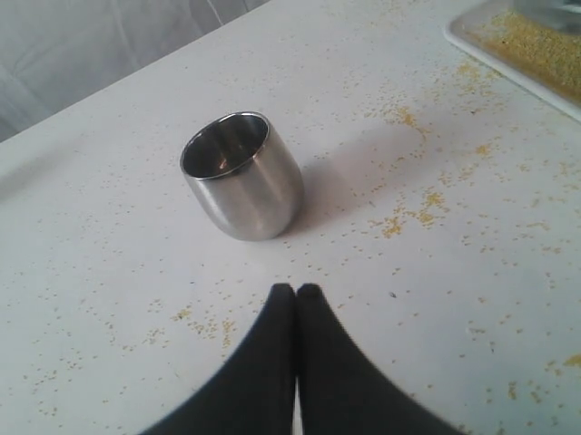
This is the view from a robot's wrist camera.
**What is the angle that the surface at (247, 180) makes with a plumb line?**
5°.

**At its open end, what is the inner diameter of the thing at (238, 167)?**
0.061 m.

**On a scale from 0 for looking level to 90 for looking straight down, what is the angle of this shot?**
43°.

